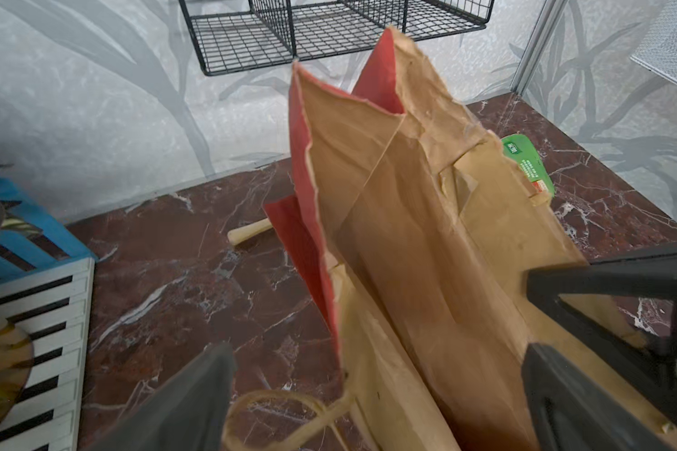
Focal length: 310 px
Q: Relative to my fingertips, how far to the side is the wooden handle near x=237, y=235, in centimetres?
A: 21.1 centimetres left
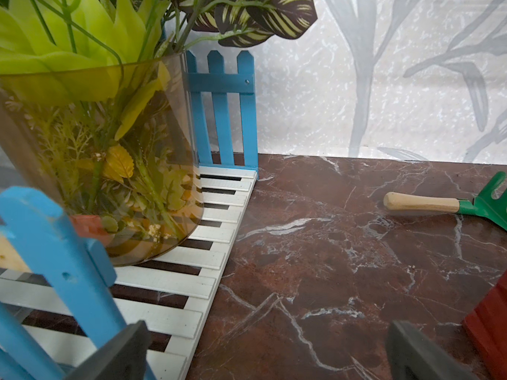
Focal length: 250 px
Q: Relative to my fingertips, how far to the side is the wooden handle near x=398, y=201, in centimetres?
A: 16.5 centimetres right
